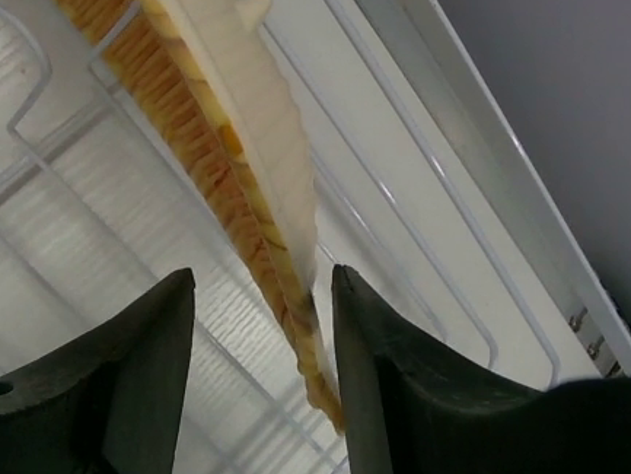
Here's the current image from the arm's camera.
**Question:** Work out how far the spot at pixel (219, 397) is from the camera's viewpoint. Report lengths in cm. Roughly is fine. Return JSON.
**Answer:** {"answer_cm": 27}

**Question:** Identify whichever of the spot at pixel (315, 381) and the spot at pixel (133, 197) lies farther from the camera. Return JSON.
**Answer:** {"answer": "spot at pixel (133, 197)"}

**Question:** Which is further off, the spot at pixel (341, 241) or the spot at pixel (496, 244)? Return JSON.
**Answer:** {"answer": "spot at pixel (496, 244)"}

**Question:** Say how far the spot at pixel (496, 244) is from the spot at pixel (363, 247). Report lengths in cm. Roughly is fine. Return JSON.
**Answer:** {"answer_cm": 9}

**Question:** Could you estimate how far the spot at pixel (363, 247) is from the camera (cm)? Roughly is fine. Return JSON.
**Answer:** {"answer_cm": 30}

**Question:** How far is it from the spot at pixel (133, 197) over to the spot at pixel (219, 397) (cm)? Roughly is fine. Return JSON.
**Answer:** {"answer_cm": 10}

